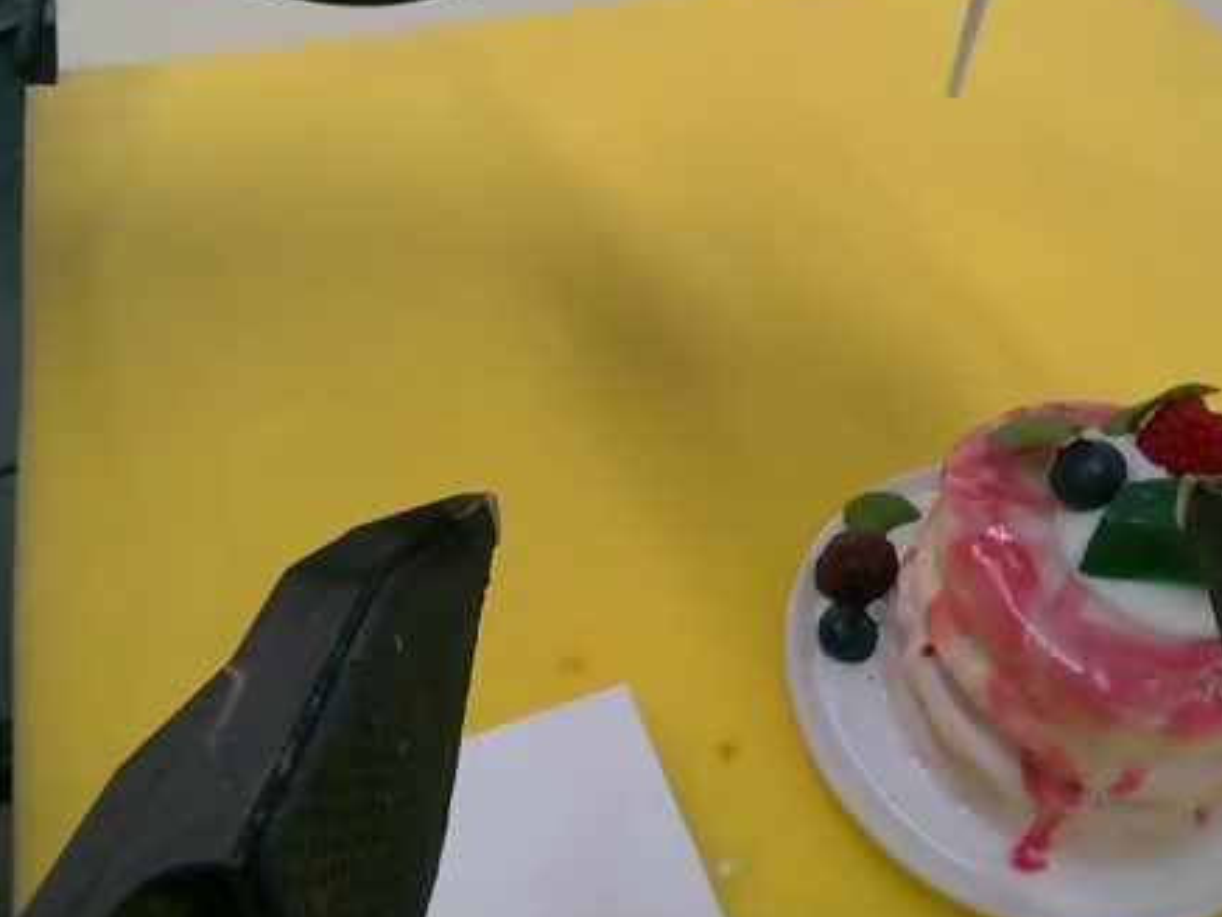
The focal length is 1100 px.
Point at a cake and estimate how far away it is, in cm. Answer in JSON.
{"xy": [1052, 655], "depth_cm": 19.7}
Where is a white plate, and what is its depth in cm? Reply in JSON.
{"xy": [1083, 898], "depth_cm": 21.8}
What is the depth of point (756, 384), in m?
0.32
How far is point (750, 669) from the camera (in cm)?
25.7
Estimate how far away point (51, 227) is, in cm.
32.7
